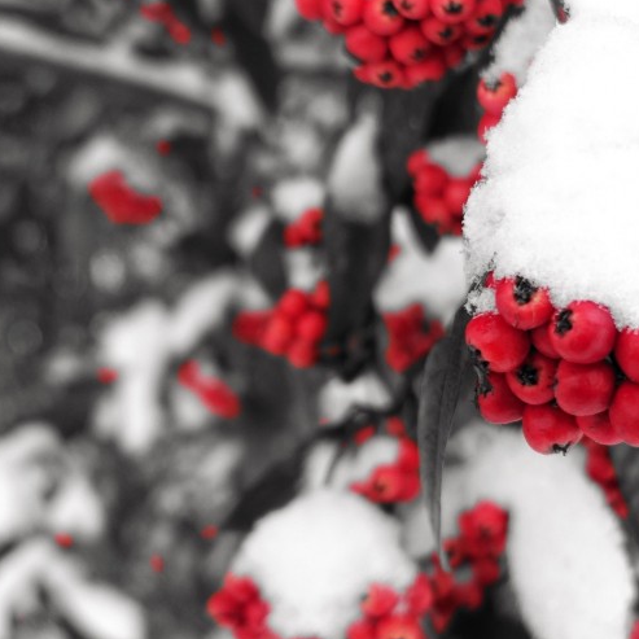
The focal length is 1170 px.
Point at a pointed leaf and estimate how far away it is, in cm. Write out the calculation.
Pixel: (441, 410)
Edges: (436, 547), (462, 306)
Span in the image = √((462 − 436)² + (547 − 306)²) = 242 px
Actual span ≈ 3.1 cm
Depth = focal length × actual span / span in the image = 1170 × 3.1 / 242 = 15.0 cm
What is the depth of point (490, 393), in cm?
14.2
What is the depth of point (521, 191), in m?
0.143
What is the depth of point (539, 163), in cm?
14.2
